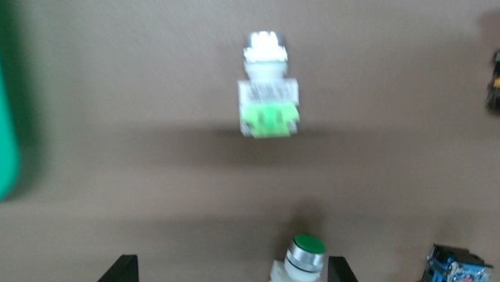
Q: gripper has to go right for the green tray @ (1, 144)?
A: No
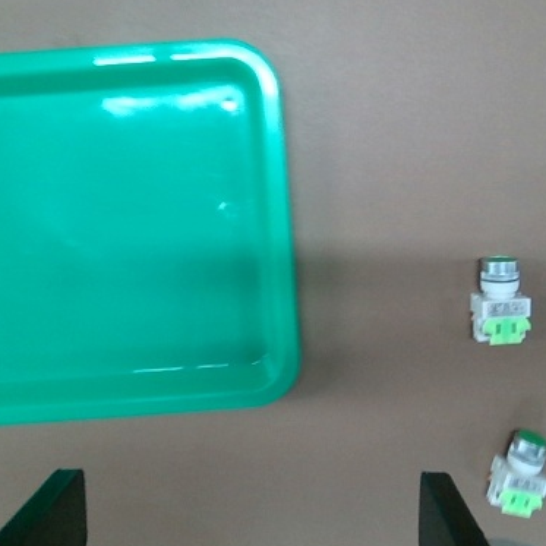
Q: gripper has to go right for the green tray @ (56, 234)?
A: No
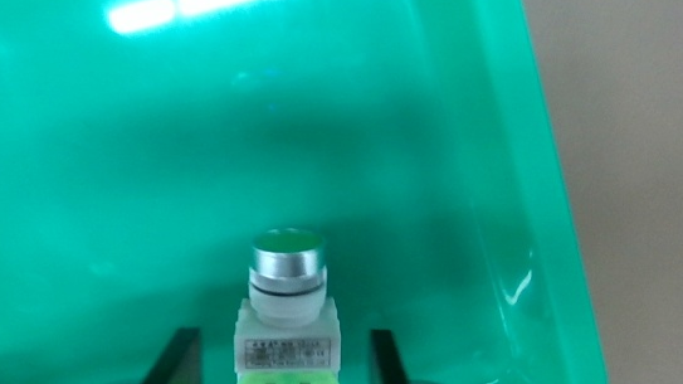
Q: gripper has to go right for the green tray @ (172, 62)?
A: No
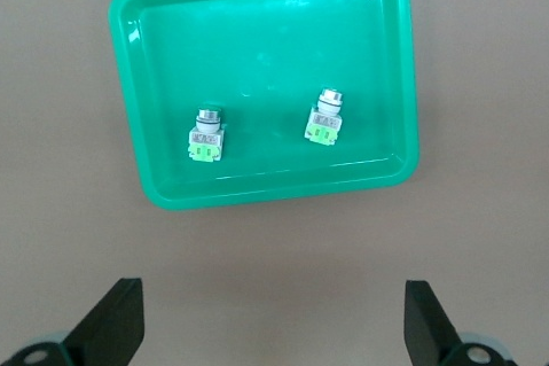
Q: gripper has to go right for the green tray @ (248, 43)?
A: No
